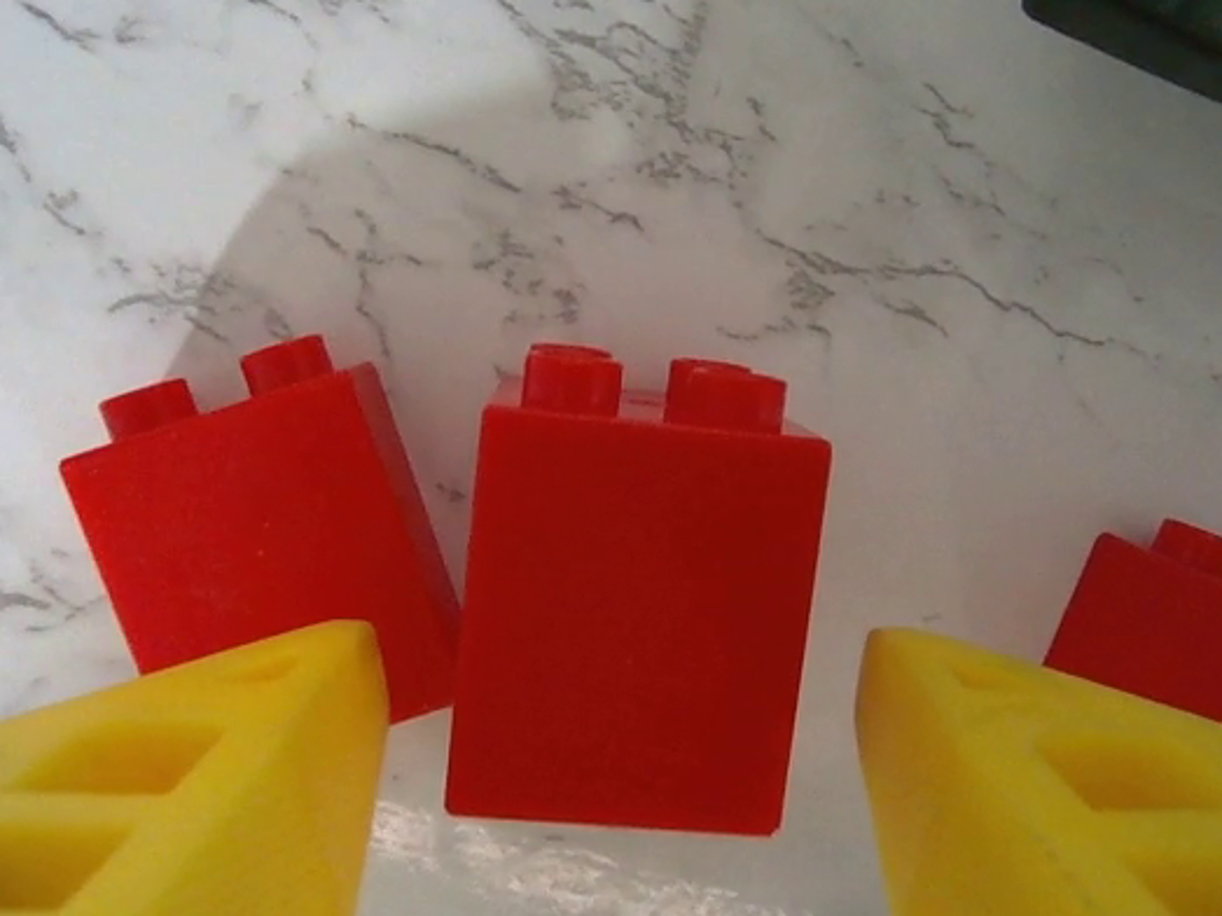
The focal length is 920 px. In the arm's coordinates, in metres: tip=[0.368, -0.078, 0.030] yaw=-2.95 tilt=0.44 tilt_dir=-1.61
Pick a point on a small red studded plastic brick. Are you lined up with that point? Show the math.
Small red studded plastic brick: pixel (646, 522)
Spot straight below the gripper: (623, 673)
Gap right in the image ~ 0.000 m
Gap up in the image ~ 0.018 m
Image right, in the arm's axes = (cos(yaw), sin(yaw)) = (cos(-2.95), sin(-2.95)) = (-0.982, -0.190)
Image up, in the arm's axes = (-sin(yaw), cos(yaw)) = (0.190, -0.982)
Move = gap right * image right + gap up * image up = 0.000 * (-0.982, -0.190) + 0.018 * (0.190, -0.982) = (0.003, -0.018) m
Goal = tip + move = (0.368, -0.078) + (0.003, -0.018) = (0.371, -0.096) m
Length of the move = sqrt(0.003**2 + (-0.018)**2) = 0.018 m
Lined up (within 0.02 m)? 0.018 < 0.02, so yes
